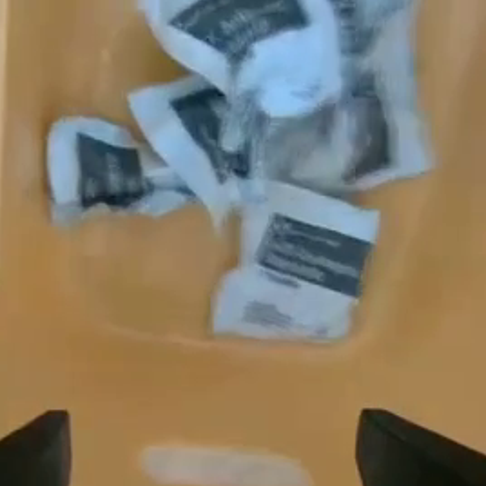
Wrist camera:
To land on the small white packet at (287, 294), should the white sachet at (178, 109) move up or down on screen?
down
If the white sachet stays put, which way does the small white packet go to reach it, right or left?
left
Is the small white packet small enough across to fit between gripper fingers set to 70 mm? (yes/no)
yes
